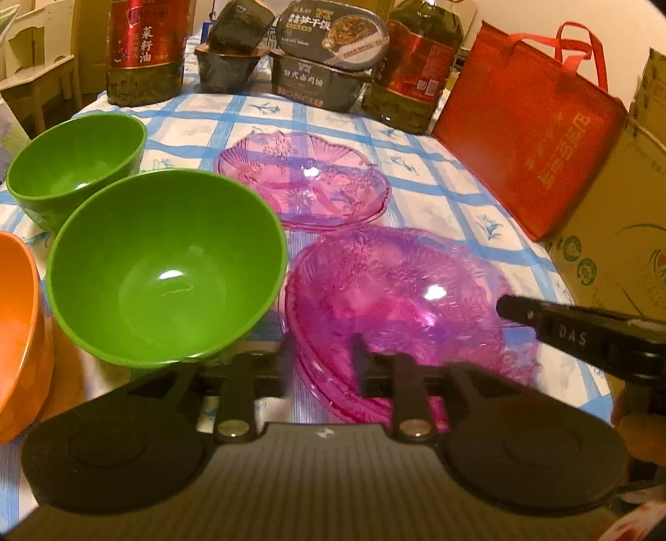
Estimate how far from the lens the point at (224, 413) is. Tell me briefly. -> Roughly 65 mm from the viewpoint.
What is the distance between the camera and the point at (467, 27)? Tell me briefly. -> It's about 1289 mm away.
in the picture how much farther away the point at (397, 15) is than the point at (81, 237)
Tell me briefly. -> Estimated 273 mm.
What distance separates the point at (515, 165) from the camera? Tell me briefly. -> Somewhere near 431 mm.
For the log: distance between the point at (262, 291) and the point at (224, 413)? Tell me briefly. -> Best guess: 110 mm.
Where along the depth axis is the point at (262, 291), counting from the camera? Tell me briefly. -> Looks like 173 mm.
